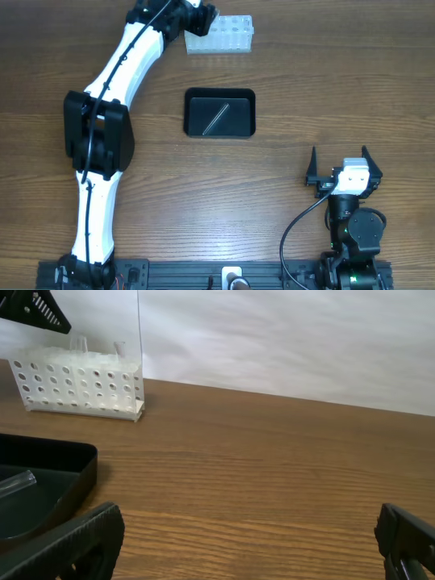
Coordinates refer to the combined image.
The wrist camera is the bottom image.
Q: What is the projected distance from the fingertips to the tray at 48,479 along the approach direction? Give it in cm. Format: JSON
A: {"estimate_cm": 14.8}
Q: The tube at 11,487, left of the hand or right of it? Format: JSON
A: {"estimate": "left"}
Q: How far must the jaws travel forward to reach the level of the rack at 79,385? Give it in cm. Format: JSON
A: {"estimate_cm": 30.5}
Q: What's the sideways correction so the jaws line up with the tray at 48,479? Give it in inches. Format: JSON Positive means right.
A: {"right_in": -9.9}
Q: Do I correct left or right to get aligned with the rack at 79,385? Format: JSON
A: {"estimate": "left"}
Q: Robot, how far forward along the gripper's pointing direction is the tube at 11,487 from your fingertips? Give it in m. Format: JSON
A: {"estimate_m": 0.127}
